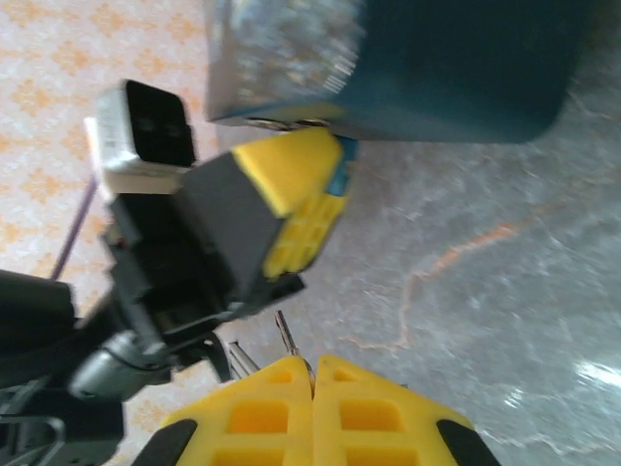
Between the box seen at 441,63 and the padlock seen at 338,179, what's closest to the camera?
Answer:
The box is closer.
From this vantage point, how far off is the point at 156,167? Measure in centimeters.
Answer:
It's 19.5 cm away.
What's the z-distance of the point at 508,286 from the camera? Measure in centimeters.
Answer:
I'd estimate 16.1 cm.
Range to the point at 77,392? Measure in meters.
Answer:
Somewhere near 0.215 m.
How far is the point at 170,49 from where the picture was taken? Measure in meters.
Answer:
About 0.715 m.
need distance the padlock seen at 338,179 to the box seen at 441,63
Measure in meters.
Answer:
It's about 0.078 m.
